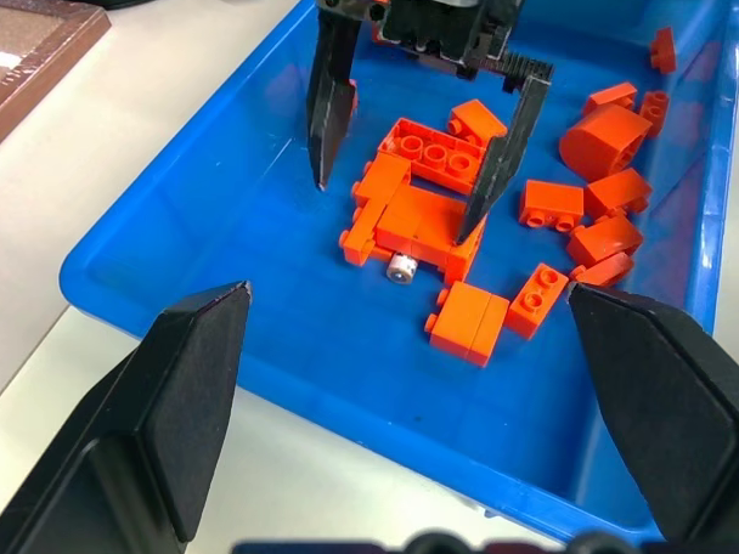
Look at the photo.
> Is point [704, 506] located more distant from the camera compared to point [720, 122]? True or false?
false
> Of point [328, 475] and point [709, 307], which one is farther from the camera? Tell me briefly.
It's point [328, 475].
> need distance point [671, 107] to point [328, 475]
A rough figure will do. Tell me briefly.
Around 11 inches, point to point.
